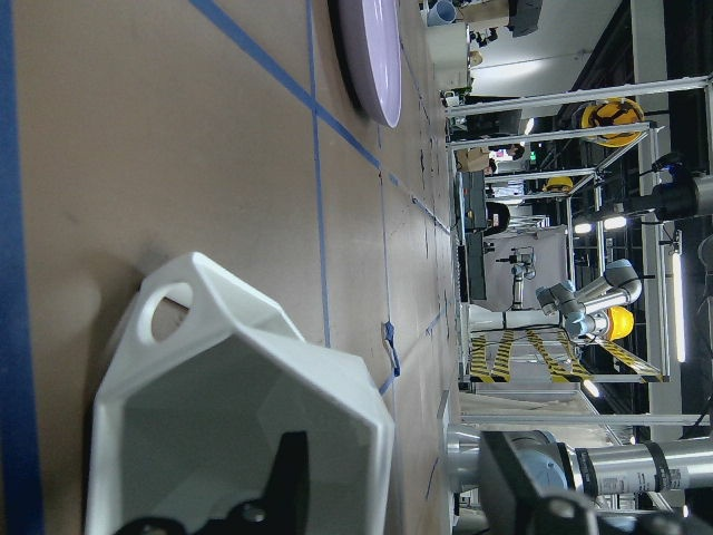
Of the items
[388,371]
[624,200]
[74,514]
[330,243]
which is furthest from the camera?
[624,200]

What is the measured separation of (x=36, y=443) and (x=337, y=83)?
35.5 centimetres

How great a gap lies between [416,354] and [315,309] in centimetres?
49.8

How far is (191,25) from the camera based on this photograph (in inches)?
7.86

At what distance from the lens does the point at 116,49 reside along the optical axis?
0.16 m

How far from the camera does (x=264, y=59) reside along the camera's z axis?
270 millimetres

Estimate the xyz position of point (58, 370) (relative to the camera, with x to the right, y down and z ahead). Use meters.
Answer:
(-0.075, 0.026, 0.128)

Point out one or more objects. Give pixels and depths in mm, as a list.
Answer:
- cup (235,414): 143 mm

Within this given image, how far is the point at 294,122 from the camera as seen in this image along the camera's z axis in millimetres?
310

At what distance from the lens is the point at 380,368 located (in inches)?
20.45

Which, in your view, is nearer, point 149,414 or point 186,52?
point 149,414

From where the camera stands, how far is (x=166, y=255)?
0.17 m

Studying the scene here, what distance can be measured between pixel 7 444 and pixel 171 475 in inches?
1.75

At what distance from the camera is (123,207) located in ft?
0.51

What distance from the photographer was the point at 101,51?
0.15 meters

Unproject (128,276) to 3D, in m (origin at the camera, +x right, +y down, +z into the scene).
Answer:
(-0.070, 0.003, 0.156)

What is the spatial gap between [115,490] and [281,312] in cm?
9.3

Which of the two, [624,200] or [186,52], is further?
[624,200]
